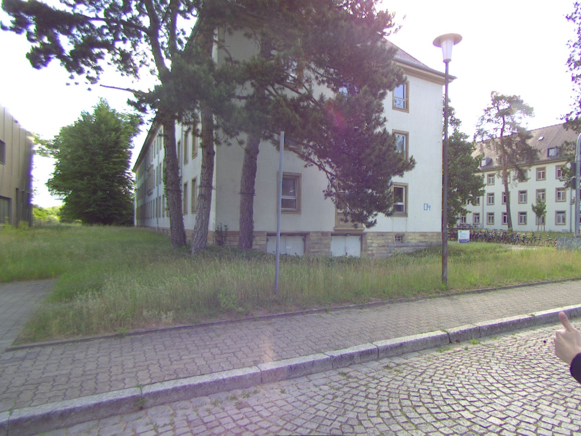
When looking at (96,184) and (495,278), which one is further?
(96,184)

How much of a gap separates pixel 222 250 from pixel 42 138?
79933 millimetres

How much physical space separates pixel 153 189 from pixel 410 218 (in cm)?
3109

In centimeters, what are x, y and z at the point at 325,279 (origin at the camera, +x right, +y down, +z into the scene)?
(78, 128, 770)

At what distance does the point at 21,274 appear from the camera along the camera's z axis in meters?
9.16

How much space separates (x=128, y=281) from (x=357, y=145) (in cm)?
781

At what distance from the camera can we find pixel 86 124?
145 ft

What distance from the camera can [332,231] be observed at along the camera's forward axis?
868 inches

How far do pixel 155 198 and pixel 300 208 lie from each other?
2502 cm

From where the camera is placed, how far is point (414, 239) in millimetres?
24777

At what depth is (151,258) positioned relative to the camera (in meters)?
11.1

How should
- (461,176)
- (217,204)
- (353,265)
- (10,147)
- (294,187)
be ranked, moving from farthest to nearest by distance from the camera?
(461,176)
(10,147)
(294,187)
(217,204)
(353,265)

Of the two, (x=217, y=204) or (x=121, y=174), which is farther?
(x=121, y=174)

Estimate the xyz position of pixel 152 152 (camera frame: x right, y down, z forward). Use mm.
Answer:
(-16825, -7762, 45156)

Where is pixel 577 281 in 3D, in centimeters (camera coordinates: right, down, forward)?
(738, 156, 872)

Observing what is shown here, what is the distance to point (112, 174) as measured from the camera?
2024 inches

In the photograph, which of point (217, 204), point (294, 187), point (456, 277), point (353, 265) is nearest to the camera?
point (456, 277)

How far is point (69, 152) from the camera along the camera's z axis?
47.3m

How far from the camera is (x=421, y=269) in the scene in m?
8.15

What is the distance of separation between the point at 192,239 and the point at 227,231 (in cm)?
568

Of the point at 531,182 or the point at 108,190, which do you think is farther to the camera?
the point at 531,182

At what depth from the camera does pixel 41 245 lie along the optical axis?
1483 cm

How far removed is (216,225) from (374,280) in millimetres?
12394
